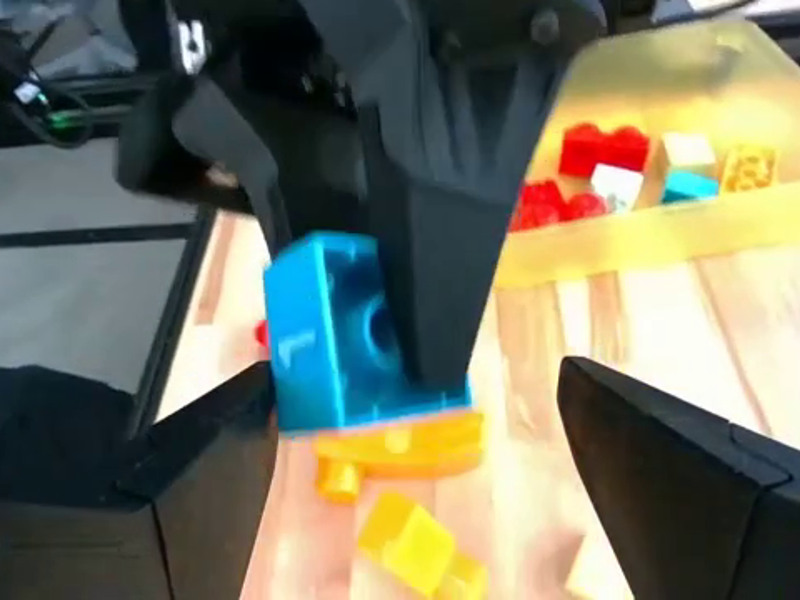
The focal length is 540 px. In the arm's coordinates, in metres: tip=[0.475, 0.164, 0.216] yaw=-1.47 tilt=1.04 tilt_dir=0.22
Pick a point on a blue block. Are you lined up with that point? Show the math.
Blue block: at (342, 385)
Where the gripper would land, going straight down: (435, 389)
Offset right in the image ≈ -0.013 m
Offset up in the image ≈ -0.011 m
Image right, in the arm's axes = (cos(yaw), sin(yaw)) = (cos(-1.47), sin(-1.47)) = (0.101, -0.995)
Image up, in the arm's axes = (-sin(yaw), cos(yaw)) = (0.995, 0.101)
Move = offset right × image right + offset up × image up = -0.013 × (0.101, -0.995) + (-0.011) × (0.995, 0.101) = (-0.012, 0.012) m
New position = tip + move = (0.475, 0.164) + (-0.012, 0.012) = (0.463, 0.176) m
Length of the move = √((-0.012)² + 0.012²) = 0.017 m
Lined up (within 0.02 m)? 0.017 < 0.02, so yes
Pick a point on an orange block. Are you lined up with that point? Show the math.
Orange block: at (427, 449)
Where the gripper would land, going straight down: (435, 389)
Offset right in the image ≈ -0.023 m
Offset up in the image ≈ 0.065 m (measured parallel to the ground, though from here the point appears below the landing spot)
Image right, in the arm's axes = (cos(yaw), sin(yaw)) = (cos(-1.47), sin(-1.47)) = (0.101, -0.995)
Image up, in the arm's axes = (-sin(yaw), cos(yaw)) = (0.995, 0.101)
Move = offset right × image right + offset up × image up = -0.023 × (0.101, -0.995) + 0.065 × (0.995, 0.101) = (0.062, 0.029) m
New position = tip + move = (0.475, 0.164) + (0.062, 0.029) = (0.537, 0.193) m
Length of the move = √(0.062² + 0.029²) = 0.068 m
Lined up (within 0.02 m)? 0.068 ≥ 0.02, so no
